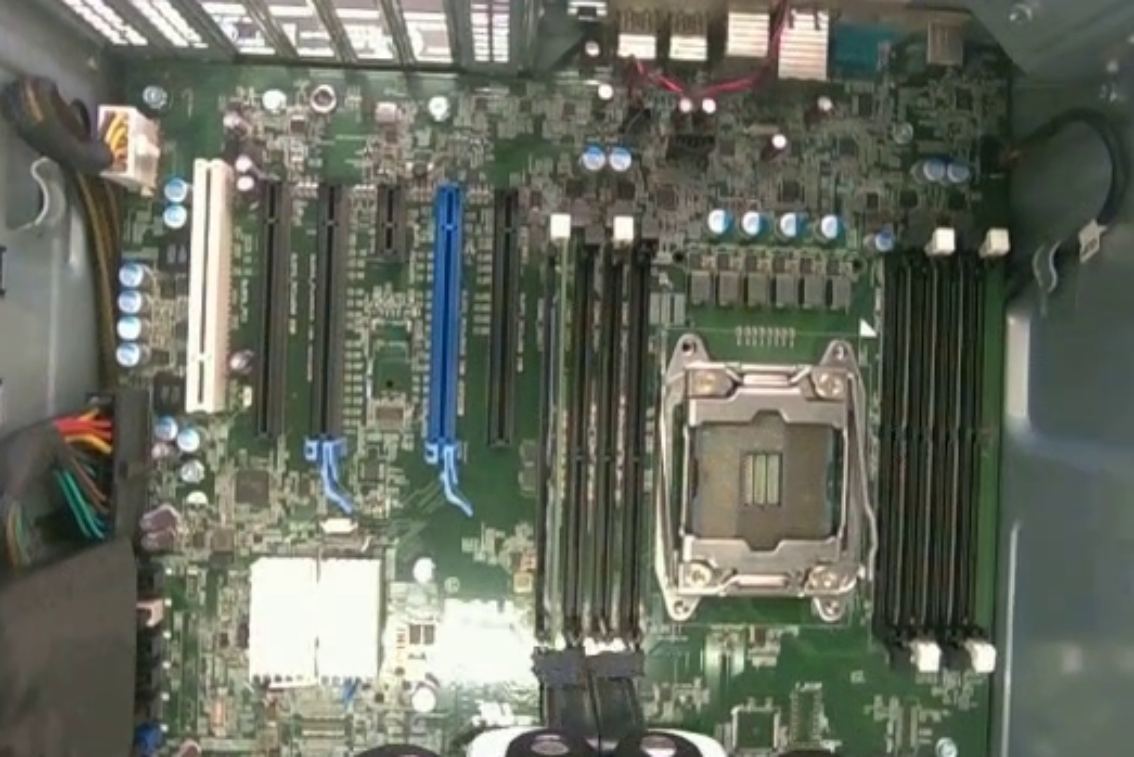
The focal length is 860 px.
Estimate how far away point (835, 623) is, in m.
0.32
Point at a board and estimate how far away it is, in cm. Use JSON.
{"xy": [757, 675], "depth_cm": 31.5}
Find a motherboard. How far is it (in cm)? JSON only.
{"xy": [571, 361], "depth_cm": 31.0}
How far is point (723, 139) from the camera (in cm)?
31.5
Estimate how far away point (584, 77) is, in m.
0.31
